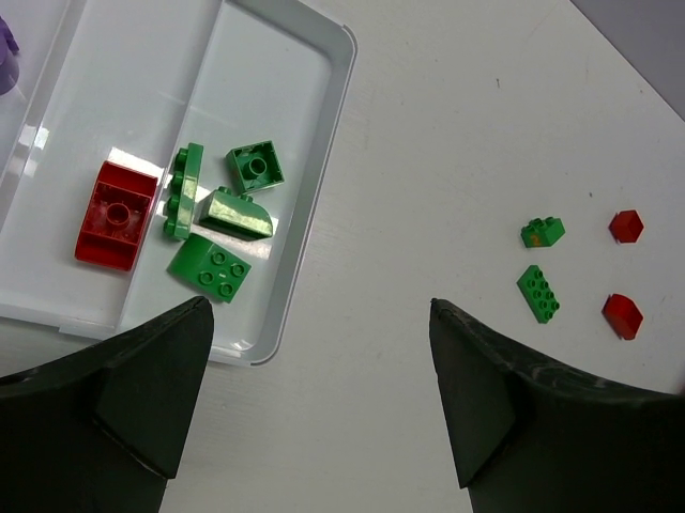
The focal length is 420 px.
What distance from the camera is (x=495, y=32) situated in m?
0.46

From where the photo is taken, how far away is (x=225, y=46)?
1.047 ft

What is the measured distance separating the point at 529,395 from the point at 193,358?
0.10 meters

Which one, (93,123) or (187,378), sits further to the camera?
(93,123)

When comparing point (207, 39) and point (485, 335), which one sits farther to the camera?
point (207, 39)

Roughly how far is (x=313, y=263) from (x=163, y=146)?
0.478 feet

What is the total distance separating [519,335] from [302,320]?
0.890ft

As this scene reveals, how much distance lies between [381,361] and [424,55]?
0.994 ft

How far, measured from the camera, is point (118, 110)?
11.21 inches

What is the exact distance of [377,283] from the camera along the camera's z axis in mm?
386

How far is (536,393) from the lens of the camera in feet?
0.23

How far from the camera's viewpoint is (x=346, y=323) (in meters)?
0.37

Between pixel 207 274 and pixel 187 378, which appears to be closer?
pixel 187 378

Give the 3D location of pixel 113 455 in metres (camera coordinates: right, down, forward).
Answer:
(-0.044, 0.039, 0.084)

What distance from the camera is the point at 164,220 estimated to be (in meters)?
0.30

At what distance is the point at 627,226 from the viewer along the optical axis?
1.796ft

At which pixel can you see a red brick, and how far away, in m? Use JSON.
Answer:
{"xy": [116, 214], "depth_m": 0.251}

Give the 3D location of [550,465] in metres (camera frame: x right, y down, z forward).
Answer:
(0.035, 0.033, 0.067)
